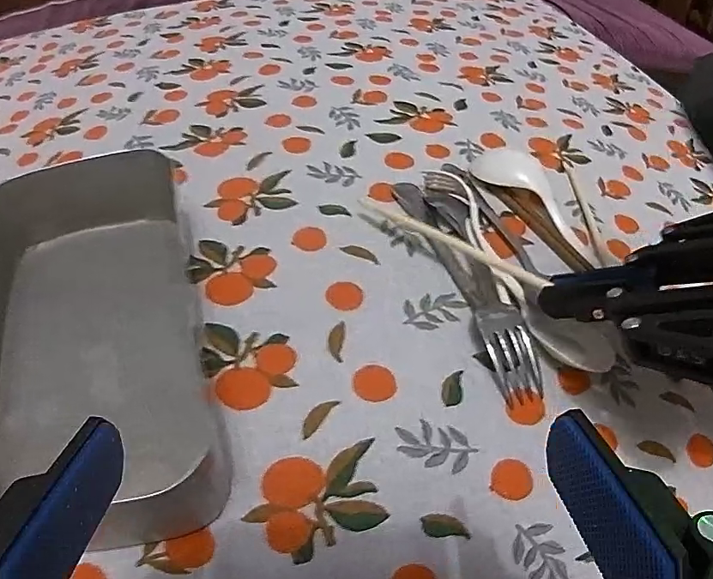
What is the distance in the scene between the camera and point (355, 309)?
0.936ft

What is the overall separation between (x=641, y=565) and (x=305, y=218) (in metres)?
0.288

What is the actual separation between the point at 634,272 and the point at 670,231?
0.033 metres

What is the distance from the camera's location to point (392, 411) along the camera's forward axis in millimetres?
246

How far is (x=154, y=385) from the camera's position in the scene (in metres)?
0.244

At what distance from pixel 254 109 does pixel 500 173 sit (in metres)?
0.210

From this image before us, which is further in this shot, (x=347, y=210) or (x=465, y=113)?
(x=465, y=113)

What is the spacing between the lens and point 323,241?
0.319 meters

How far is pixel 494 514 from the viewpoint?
213 mm

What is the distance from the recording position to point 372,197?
0.348 meters

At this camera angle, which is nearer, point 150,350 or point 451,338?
point 150,350

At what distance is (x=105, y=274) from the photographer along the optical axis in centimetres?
28.7

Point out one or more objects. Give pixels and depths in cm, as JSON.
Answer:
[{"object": "empty grey metal tray", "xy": [11, 304], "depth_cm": 26.6}, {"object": "purple cushion", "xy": [619, 19], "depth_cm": 95.5}]

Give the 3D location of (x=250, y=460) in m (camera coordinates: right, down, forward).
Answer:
(-0.047, 0.077, 0.225)

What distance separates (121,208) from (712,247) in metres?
0.329

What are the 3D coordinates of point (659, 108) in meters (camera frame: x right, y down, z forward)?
(0.339, -0.197, 0.492)

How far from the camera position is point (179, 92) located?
43.8cm
